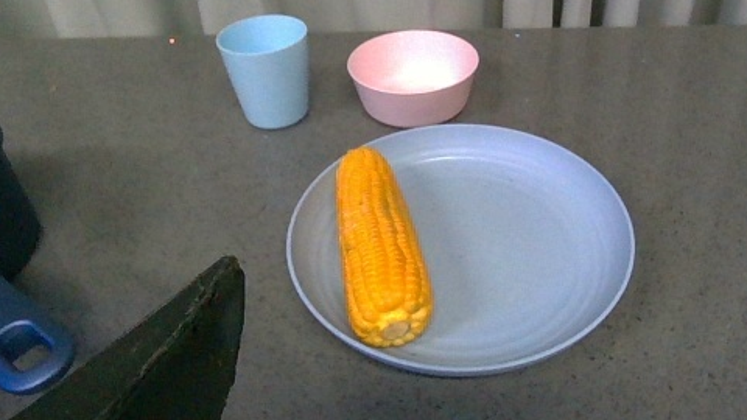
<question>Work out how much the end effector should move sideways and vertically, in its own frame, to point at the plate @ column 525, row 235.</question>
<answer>4.4 cm to the right; 20.4 cm down</answer>
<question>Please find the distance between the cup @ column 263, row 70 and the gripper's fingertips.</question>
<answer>43.9 cm</answer>
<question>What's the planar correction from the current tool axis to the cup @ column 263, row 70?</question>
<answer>15.9 cm to the left; 14.0 cm down</answer>
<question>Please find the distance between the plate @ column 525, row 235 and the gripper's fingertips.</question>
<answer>33.0 cm</answer>
